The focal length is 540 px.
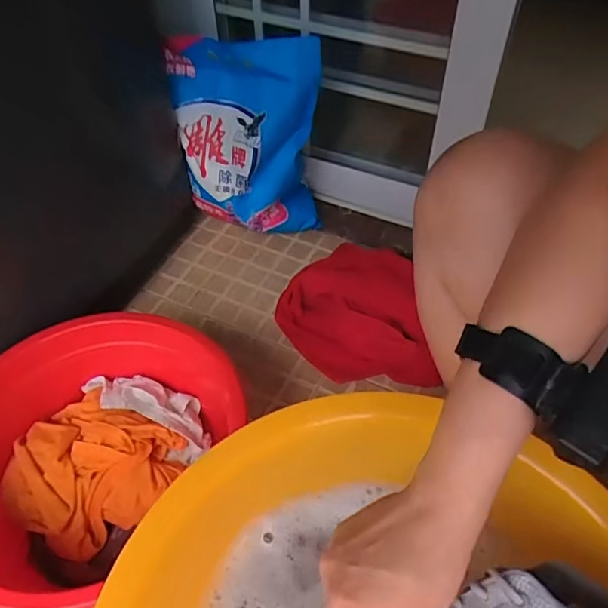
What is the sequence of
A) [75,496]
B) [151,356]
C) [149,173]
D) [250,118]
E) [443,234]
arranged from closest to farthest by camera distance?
[443,234]
[75,496]
[151,356]
[250,118]
[149,173]

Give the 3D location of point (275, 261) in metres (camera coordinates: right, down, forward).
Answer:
(-0.056, -0.084, 1.070)

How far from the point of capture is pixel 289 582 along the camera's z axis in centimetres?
44.4

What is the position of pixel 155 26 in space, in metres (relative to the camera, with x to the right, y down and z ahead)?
(-0.229, -0.429, 0.837)

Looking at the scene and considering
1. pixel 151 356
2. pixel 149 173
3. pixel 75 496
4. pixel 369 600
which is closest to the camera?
pixel 369 600

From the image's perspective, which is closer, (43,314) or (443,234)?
(443,234)

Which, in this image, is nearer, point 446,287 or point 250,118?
point 446,287

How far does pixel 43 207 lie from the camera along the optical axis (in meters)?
1.114

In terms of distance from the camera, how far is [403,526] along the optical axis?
0.322 meters

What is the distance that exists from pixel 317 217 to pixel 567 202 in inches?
31.60

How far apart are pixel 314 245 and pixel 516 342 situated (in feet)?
2.621

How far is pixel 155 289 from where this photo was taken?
1.028 m

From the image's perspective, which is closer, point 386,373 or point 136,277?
point 386,373

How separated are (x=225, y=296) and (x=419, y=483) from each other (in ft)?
2.383

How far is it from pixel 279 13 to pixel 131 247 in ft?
1.847

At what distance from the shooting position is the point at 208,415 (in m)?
0.822

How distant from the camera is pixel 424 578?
0.305 meters

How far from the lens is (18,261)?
116.9 centimetres

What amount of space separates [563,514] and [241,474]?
0.244m

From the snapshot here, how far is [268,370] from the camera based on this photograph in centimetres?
90.1

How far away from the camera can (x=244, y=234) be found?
3.595 ft

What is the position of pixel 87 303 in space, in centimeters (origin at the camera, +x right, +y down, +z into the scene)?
(-49.6, -0.1, 124.1)

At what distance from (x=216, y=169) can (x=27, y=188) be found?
1.356 feet
